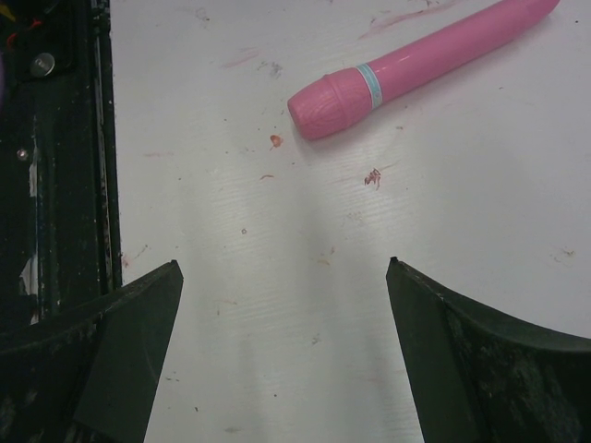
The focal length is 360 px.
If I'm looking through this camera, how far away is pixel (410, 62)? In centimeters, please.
That's 28.5 centimeters.
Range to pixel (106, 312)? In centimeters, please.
Maybe 9.4 centimeters.
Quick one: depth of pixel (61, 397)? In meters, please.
It's 0.075 meters away.
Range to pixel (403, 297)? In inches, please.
Roughly 5.0 inches.
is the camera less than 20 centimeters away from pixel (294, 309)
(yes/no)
no
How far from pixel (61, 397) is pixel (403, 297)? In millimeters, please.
Around 102 millimeters.
